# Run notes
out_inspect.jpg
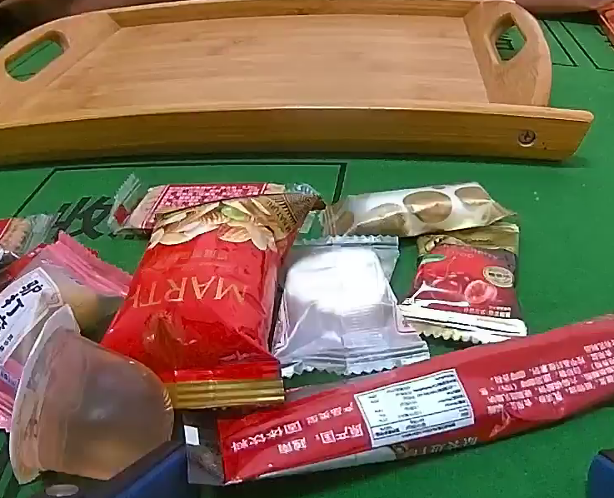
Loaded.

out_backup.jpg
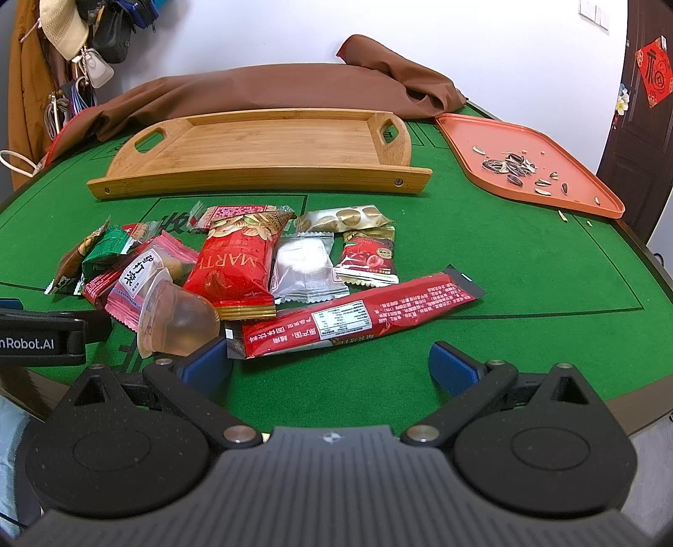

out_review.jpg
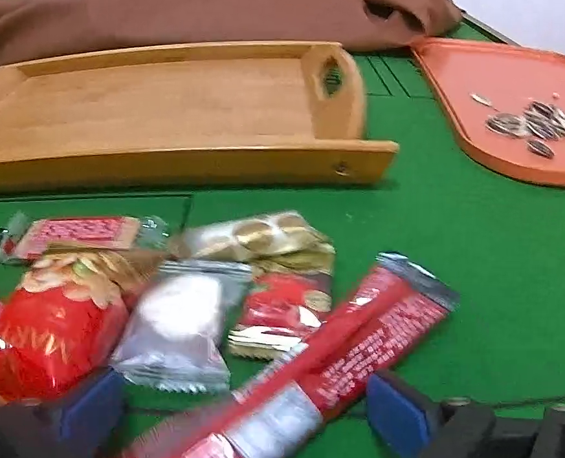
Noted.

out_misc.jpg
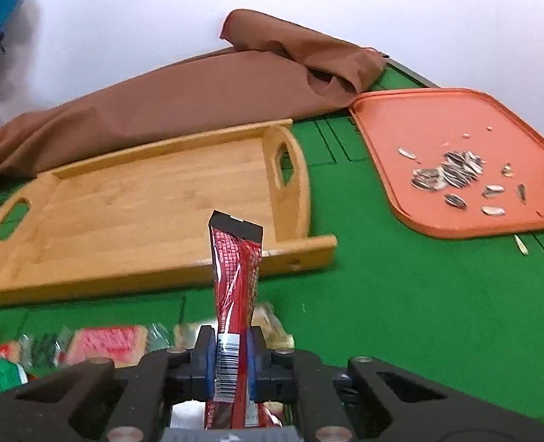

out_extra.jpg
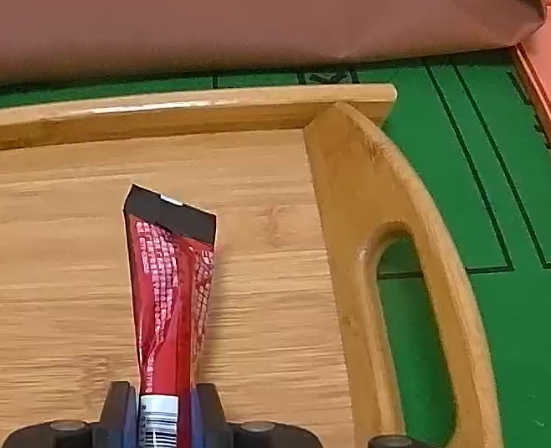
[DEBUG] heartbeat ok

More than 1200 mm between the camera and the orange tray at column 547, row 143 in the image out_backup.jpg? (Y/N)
N.

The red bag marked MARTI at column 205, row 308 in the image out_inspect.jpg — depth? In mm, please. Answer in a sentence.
In camera coordinates, the red bag marked MARTI at column 205, row 308 in the image out_inspect.jpg has a depth of 167 mm.

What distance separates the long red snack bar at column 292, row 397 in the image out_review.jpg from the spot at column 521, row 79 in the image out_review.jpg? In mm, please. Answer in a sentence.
The straight-line distance between the long red snack bar at column 292, row 397 in the image out_review.jpg and the spot at column 521, row 79 in the image out_review.jpg is 480 mm.

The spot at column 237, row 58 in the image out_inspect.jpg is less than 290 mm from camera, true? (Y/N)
N.

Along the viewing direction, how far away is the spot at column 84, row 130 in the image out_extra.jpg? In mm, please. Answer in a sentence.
Judging by eye, the spot at column 84, row 130 in the image out_extra.jpg is 268 mm from the camera.

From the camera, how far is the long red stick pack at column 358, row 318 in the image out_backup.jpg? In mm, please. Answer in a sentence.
The long red stick pack at column 358, row 318 in the image out_backup.jpg is at a depth of 162 mm.

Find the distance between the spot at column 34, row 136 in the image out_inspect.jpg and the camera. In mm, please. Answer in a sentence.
From where the picture was taken, the spot at column 34, row 136 in the image out_inspect.jpg is about 313 mm away.

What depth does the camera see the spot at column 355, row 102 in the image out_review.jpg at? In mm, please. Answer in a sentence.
The depth of the spot at column 355, row 102 in the image out_review.jpg is 298 mm.

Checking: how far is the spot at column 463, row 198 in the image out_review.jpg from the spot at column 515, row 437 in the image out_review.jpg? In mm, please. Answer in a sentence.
The real-world distance between the spot at column 463, row 198 in the image out_review.jpg and the spot at column 515, row 437 in the image out_review.jpg is approximately 213 mm.

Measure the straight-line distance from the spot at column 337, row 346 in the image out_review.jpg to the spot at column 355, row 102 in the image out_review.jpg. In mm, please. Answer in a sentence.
The 3D distance between the spot at column 337, row 346 in the image out_review.jpg and the spot at column 355, row 102 in the image out_review.jpg comes to 183 mm.

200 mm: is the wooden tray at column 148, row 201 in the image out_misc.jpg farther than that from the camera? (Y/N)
Y.

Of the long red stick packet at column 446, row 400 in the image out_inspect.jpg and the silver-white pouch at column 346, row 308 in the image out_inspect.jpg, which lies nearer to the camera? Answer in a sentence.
Of the long red stick packet at column 446, row 400 in the image out_inspect.jpg and the silver-white pouch at column 346, row 308 in the image out_inspect.jpg, the lower depth value goes to the long red stick packet.

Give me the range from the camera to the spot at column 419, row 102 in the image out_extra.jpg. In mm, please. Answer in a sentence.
Looking through the camera, the spot at column 419, row 102 in the image out_extra.jpg is about 315 mm away.

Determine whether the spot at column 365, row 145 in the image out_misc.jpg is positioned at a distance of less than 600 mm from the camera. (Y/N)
Y.

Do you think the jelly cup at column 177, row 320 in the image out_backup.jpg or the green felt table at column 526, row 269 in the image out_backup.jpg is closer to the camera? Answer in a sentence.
Comparing the jelly cup at column 177, row 320 in the image out_backup.jpg and the green felt table at column 526, row 269 in the image out_backup.jpg, the smaller distance from the camera belongs to the jelly cup.

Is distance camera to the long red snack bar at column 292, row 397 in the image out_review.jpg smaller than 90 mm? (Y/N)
N.

